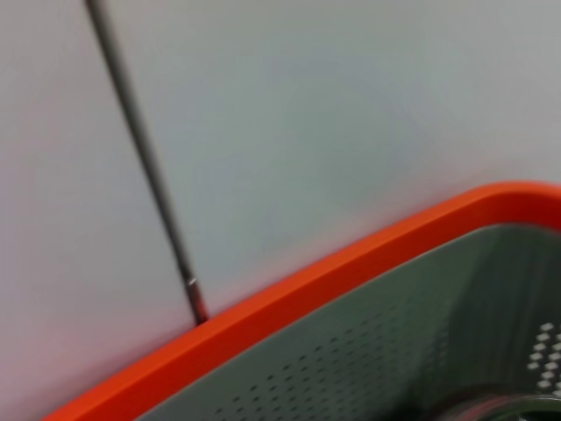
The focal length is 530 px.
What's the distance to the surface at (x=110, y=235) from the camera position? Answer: 19.8 centimetres
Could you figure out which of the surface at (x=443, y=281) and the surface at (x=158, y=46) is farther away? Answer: The surface at (x=443, y=281)
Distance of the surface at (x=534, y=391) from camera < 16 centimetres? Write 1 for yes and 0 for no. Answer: 0
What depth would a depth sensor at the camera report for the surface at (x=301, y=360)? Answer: 27.8 centimetres
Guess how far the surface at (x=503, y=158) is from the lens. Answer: 30.8 centimetres
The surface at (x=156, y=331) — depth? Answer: 23.2 centimetres
